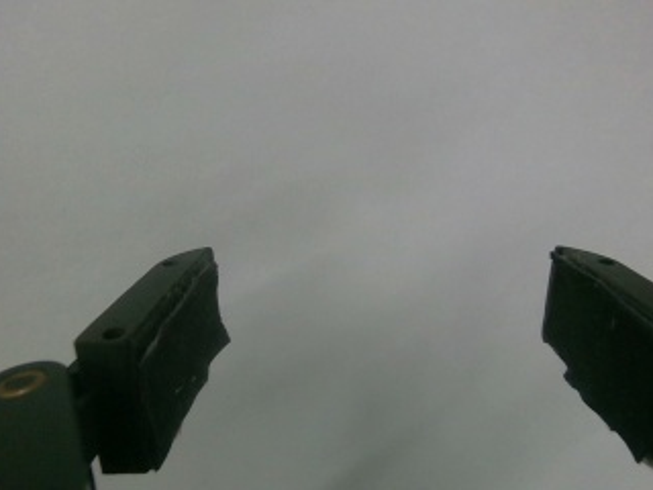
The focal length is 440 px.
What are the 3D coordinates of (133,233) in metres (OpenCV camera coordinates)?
(-0.063, -0.004, 0.146)

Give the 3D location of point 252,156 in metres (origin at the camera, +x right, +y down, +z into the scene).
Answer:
(-0.026, -0.031, 0.157)

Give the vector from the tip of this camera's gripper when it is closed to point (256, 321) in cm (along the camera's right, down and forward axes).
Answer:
(-3.7, 1.8, 3.8)

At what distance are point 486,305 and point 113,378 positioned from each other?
5.61 inches

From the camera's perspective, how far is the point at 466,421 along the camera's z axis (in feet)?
0.54

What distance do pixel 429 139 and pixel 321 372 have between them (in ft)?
0.32

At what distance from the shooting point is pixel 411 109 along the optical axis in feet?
0.57

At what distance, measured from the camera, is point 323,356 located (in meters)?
0.16

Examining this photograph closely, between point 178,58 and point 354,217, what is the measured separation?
3.26 inches

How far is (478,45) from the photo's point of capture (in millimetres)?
184

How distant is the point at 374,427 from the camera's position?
15.7 cm

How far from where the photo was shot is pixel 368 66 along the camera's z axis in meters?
0.17

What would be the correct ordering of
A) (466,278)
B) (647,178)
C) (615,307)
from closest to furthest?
(615,307) → (466,278) → (647,178)

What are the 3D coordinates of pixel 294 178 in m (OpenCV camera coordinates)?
(-0.011, -0.024, 0.160)

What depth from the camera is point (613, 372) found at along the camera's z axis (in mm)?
77

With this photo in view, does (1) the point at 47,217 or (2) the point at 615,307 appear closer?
(2) the point at 615,307

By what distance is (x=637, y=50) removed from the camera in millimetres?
204

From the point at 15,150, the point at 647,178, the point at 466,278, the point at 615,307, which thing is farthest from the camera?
the point at 647,178

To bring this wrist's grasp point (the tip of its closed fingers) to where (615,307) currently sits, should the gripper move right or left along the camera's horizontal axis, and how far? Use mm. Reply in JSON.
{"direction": "right", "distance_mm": 37}

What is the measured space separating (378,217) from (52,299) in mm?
111

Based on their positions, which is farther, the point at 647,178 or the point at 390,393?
the point at 647,178

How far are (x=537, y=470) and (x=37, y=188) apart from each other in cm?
20.5

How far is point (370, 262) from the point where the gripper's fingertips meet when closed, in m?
0.05

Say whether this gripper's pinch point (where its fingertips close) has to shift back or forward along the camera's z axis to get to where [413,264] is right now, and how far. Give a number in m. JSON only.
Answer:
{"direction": "forward", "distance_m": 0.054}

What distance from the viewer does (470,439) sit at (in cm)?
16.5

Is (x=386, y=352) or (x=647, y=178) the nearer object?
(x=386, y=352)

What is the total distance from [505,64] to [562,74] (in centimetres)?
2.9
